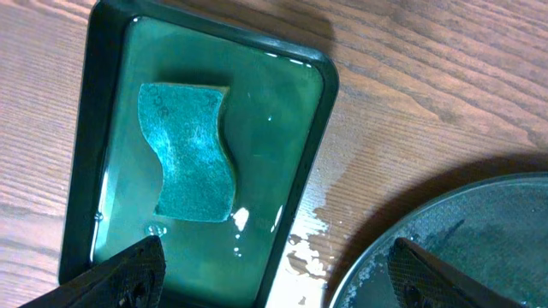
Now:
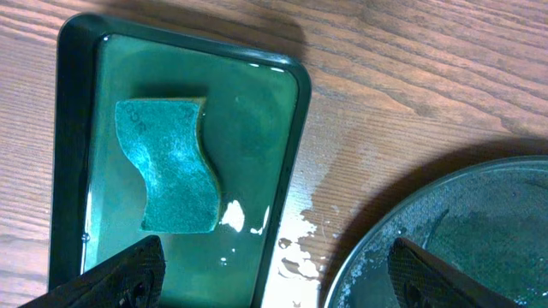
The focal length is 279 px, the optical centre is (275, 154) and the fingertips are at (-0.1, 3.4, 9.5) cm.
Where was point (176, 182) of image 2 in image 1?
[193, 169]
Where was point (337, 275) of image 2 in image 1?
[345, 276]
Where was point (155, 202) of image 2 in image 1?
[171, 187]
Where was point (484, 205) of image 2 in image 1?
[501, 219]
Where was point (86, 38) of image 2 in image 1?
[116, 18]
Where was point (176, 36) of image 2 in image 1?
[205, 22]
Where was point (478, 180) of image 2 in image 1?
[497, 192]
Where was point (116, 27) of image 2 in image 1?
[146, 9]
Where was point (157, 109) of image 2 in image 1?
[181, 95]
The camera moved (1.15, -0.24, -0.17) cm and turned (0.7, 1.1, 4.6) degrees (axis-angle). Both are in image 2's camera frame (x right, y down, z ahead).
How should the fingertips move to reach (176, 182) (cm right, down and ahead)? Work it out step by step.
Same point in image 1: (193, 169)
Lens distortion: small
With the camera's turn undone = (193, 169) rotated by (-0.7, -1.1, -4.6) degrees = (189, 179)
Parallax in x = 189 - 176 = 13 px
Pixels from centre = 189 - 275 = -86 px
Depth = (focal length * move right - pixels from centre * move ahead) / parallax = (279 * 1.15 - (-86) * (-0.17)) / 13 = (320.85 - 14.62) / 13 = 306.23 / 13 = 23.6 cm
Right of the camera = (x - centre x) * depth / focal length = (176 - 275) * 23.6 / 279 = -8.4 cm
Down from the camera = (y - centre y) * depth / focal length = (182 - 154) * 23.6 / 279 = 2.4 cm
From the fingertips = (right, down, depth) - fingertips = (-8.4, 2.4, 23.6) - (-0.1, 3.4, 9.5) = (-8.3, -1.0, 14.1) cm
Between the fingers? no
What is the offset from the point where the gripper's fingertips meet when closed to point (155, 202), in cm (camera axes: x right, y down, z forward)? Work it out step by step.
Same point in image 1: (171, 187)
Lens distortion: small
With the camera's turn undone = (171, 187) rotated by (-0.7, -1.1, -4.6) degrees = (168, 199)
Parallax in x = 168 - 155 = 13 px
Pixels from centre = 168 - 275 = -107 px
Depth = (focal length * move right - pixels from centre * move ahead) / parallax = (279 * 1.15 - (-107) * (-0.17)) / 13 = (320.85 - 18.19) / 13 = 302.66 / 13 = 23.3 cm
Right of the camera = (x - centre x) * depth / focal length = (155 - 275) * 23.3 / 279 = -10.0 cm
Down from the camera = (y - centre y) * depth / focal length = (202 - 154) * 23.3 / 279 = 4.0 cm
From the fingertips = (right, down, depth) - fingertips = (-10.0, 4.0, 23.3) - (-0.1, 3.4, 9.5) = (-9.9, 0.6, 13.8) cm
Between the fingers? no
